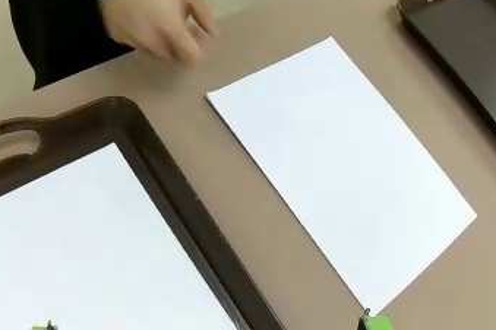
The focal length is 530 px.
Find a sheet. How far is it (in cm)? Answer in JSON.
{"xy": [360, 181], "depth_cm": 57.5}
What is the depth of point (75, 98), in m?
0.55
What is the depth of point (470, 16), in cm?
77.0
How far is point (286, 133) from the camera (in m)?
0.58
